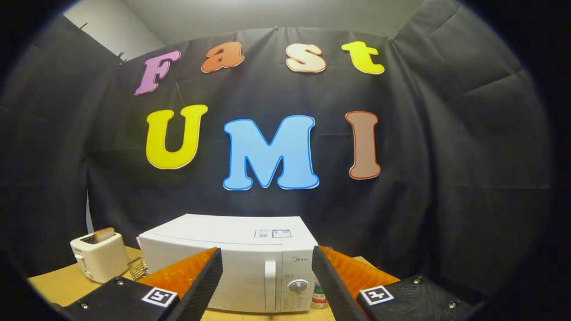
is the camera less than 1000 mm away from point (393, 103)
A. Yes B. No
A. Yes
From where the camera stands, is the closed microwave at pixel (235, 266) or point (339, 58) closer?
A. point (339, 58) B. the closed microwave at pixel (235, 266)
B. the closed microwave at pixel (235, 266)
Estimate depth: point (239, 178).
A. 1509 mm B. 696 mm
B. 696 mm
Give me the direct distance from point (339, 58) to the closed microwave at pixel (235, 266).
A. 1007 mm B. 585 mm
A. 1007 mm
